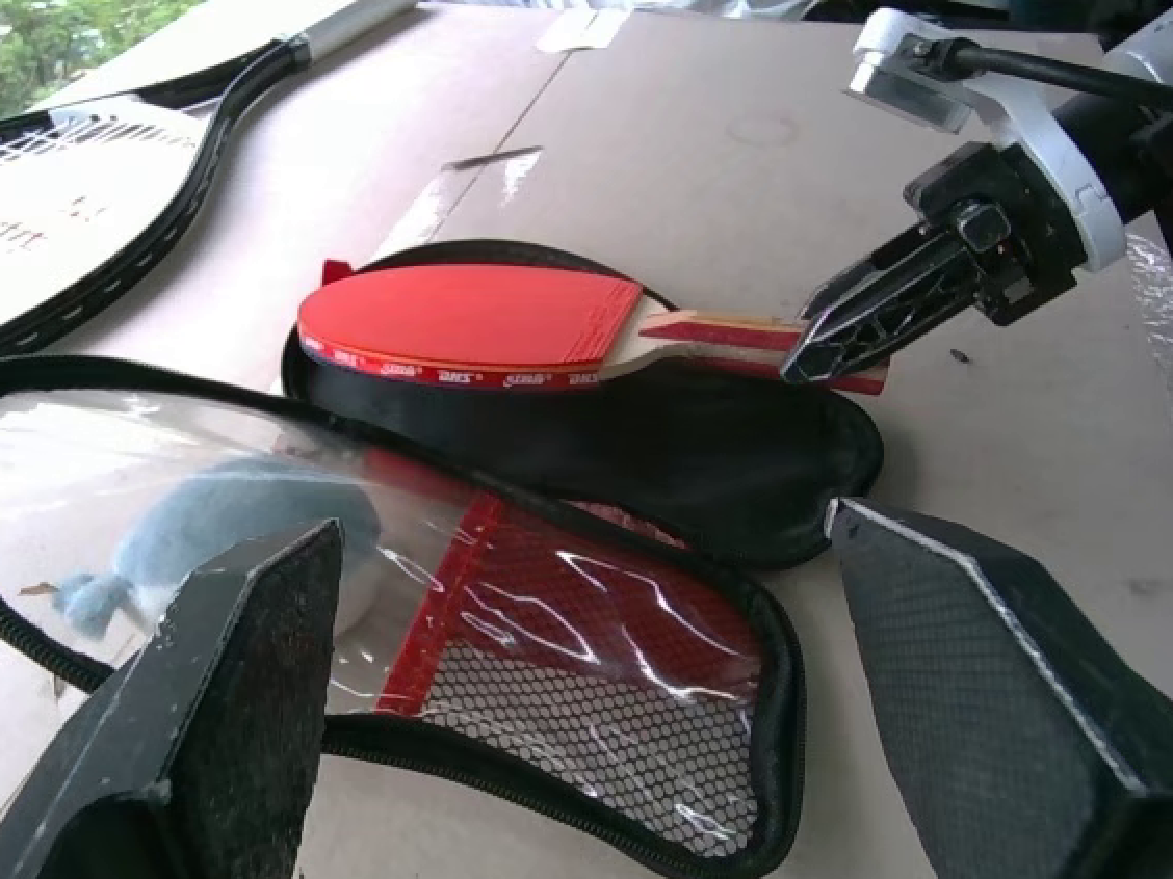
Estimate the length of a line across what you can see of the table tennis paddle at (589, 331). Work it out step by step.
Real span ≈ 19.2 cm
Edge pixels: (300, 316), (796, 342)
Apparent span = √((796 − 300)² + (342 − 316)²) = 497 px
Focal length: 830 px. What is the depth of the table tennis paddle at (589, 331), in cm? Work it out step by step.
Depth = focal length × real span / apparent span = 830 × 19.2 / 497 = 32.1 cm
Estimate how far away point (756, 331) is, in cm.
30.8
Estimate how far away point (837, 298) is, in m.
0.291
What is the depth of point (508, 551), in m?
0.291
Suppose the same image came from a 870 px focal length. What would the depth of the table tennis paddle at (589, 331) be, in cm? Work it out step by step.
Depth = focal length × real span / apparent span = 870 × 19.2 / 497 = 33.6 cm
